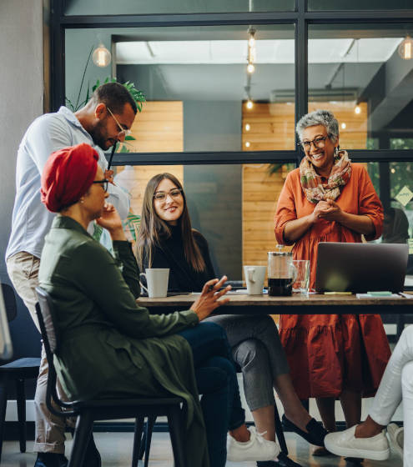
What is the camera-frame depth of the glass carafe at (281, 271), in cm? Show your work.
Edge pixels: (281, 246), (281, 296)
Actual size parallel to the image plane ≈ 18.8 cm
Apparent size = 296 − 246 = 50 px
Focal length ≈ 580 px
Depth = focal length × actual size / apparent size = 580 × 18.8 / 50 = 218.1 cm
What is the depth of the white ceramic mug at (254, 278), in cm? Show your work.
Edge pixels: (254, 265), (254, 295)
Actual size parallel to the image plane ≈ 11.2 cm
Apparent size = 295 − 265 = 30 px
Depth = focal length × actual size / apparent size = 580 × 11.2 / 30 = 216.5 cm
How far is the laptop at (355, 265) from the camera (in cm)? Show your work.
Edge pixels: (315, 267), (406, 269)
Actual size parallel to the image plane ≈ 34.4 cm
Apparent size = √((406 − 315)² + (269 − 267)²) = 91 px
Depth = focal length × actual size / apparent size = 580 × 34.4 / 91 = 219.3 cm
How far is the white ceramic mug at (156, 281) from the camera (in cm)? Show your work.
Edge pixels: (155, 268), (155, 298)
Actual size parallel to the image plane ≈ 11.4 cm
Apparent size = 298 − 268 = 30 px
Depth = focal length × actual size / apparent size = 580 × 11.4 / 30 = 220.4 cm
